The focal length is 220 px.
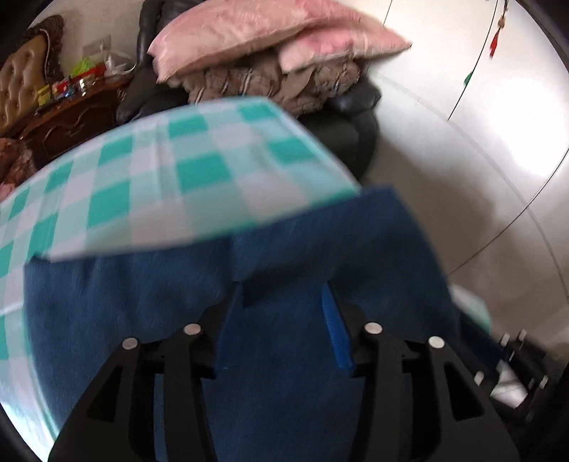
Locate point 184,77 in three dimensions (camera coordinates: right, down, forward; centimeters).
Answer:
(-23.0, -36.4, 37.5)

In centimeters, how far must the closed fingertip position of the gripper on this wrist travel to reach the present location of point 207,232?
8.5

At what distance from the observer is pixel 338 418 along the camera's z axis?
82 mm

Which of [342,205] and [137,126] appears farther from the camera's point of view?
[137,126]

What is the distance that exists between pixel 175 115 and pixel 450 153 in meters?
0.806

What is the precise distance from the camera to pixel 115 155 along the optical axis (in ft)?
0.713

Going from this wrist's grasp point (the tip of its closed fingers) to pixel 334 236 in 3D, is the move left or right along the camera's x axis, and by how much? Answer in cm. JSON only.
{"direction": "right", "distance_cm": 3.1}

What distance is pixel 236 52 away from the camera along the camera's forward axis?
0.384m

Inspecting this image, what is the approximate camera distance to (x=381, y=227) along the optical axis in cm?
13.8

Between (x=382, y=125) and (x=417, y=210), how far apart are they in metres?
0.378

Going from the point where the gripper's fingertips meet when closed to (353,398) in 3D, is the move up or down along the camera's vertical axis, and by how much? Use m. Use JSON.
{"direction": "down", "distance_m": 0.054}

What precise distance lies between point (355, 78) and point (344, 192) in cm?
63.3

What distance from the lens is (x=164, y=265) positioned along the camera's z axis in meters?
0.113

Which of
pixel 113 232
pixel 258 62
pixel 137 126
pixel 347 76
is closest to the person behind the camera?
pixel 113 232

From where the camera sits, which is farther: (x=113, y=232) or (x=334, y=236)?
(x=113, y=232)

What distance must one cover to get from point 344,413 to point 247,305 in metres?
0.082

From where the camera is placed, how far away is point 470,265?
0.603 m

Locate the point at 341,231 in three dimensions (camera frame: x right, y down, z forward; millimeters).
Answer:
(36, -2, 135)

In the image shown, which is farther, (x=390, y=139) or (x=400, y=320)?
(x=390, y=139)

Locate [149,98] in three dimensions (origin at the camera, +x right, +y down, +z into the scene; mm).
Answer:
(-319, -320, 374)

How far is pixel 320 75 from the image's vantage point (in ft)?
1.754

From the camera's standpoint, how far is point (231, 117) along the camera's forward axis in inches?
11.33

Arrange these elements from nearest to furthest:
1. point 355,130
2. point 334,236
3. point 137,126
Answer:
point 334,236, point 137,126, point 355,130

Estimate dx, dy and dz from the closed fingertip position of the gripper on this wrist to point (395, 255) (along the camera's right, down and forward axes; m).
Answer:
(0.075, -0.020, 0.002)

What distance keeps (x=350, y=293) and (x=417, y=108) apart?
0.815 m

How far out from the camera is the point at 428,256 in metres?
0.136

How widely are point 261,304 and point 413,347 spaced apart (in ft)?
0.258
